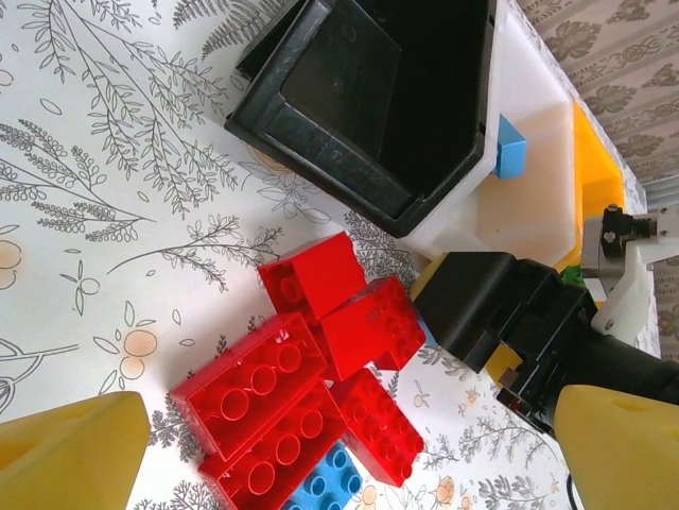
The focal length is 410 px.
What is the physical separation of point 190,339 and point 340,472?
0.321 feet

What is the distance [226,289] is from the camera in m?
0.200

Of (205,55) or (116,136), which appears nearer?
(116,136)

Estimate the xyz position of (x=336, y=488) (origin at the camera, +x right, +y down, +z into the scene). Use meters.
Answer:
(-0.003, 0.113, 0.199)

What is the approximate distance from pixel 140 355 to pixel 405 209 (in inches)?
5.94

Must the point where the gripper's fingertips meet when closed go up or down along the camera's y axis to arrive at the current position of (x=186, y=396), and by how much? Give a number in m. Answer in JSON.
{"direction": "down", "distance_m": 0.020}

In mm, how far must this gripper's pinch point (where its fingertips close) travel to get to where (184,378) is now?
114

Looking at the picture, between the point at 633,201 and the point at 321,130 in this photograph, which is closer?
the point at 321,130

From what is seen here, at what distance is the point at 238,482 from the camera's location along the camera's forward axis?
171 mm

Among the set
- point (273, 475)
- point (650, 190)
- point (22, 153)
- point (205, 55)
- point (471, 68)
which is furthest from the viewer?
point (650, 190)

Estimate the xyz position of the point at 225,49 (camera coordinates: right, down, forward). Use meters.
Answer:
(-0.064, -0.111, 0.222)

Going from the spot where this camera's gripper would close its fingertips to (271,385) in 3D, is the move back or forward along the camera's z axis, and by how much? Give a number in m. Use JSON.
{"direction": "forward", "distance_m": 0.089}

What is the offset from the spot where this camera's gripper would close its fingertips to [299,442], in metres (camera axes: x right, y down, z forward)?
(-0.022, 0.052, 0.097)

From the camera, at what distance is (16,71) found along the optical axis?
0.518 ft

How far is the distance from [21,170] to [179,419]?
11.6 centimetres

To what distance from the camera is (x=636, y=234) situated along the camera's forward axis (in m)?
0.216

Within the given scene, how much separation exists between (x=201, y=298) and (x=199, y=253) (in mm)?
21

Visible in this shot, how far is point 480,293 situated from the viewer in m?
0.210

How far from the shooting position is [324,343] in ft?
0.651

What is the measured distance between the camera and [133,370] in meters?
0.168

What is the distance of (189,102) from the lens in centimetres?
20.3

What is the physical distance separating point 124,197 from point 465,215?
26.2 centimetres

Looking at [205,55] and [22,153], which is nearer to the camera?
[22,153]

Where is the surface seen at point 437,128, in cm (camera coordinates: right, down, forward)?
(5.8, -7.8, 25.4)

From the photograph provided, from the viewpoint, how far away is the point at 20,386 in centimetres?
14.3

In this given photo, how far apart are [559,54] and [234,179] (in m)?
0.578

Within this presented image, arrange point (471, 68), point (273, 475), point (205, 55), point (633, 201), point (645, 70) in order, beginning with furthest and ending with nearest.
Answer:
point (633, 201) > point (645, 70) > point (471, 68) > point (205, 55) > point (273, 475)
